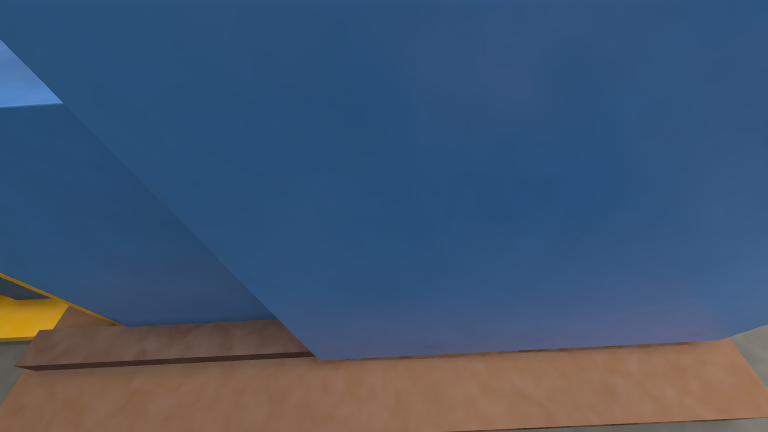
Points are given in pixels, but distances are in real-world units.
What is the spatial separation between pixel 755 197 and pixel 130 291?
853mm

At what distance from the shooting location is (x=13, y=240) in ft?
1.31

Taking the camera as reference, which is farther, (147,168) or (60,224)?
(60,224)

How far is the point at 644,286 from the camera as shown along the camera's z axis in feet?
1.19

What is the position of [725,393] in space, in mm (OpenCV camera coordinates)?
(700, 364, 579)

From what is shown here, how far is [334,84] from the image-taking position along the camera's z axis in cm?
14.7

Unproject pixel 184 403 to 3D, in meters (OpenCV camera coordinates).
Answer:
(-0.436, 0.410, 0.618)

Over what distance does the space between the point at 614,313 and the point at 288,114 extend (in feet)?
1.78

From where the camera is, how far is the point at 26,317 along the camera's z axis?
816 millimetres

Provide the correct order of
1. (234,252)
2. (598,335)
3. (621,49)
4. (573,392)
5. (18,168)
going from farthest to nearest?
(573,392) > (598,335) > (18,168) > (234,252) > (621,49)

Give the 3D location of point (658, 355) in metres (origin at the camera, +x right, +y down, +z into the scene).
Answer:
(0.610, 0.310, 0.629)

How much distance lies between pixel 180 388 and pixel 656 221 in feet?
2.91

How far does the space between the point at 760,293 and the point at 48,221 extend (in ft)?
3.19

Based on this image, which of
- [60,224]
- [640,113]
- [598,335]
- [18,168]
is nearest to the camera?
[640,113]

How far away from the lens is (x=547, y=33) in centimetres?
13.2

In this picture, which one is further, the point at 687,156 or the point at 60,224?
the point at 60,224

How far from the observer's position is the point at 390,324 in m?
0.44

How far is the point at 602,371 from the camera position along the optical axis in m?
0.61

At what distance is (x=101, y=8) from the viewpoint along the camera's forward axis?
0.12 meters

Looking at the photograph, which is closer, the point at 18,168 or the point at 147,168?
the point at 147,168

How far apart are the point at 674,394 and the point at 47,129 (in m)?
1.07

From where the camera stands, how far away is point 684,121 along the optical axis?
0.17m

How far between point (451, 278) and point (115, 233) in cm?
45.9
